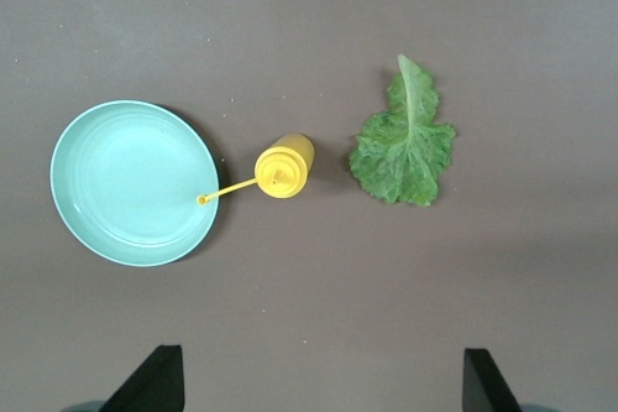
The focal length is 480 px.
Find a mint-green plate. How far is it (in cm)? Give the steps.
Location: (131, 167)
Edge pixels: (51, 183), (218, 183)
Apparent size = 218 − 51 = 167 px
True size ≈ 19.7 cm
Depth = focal length × true size ÷ apparent size = 480 × 19.7 ÷ 167 = 56.6 cm
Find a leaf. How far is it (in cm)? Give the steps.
Location: (401, 155)
Edge pixels: (379, 199), (436, 91)
Apparent size = √((436 − 379)² + (199 − 91)²) = 122 px
True size ≈ 14.0 cm
Depth = focal length × true size ÷ apparent size = 480 × 14.0 ÷ 122 = 55.1 cm
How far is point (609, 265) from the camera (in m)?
0.59
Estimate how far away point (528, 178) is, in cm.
57.2
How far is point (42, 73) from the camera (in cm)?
55.5
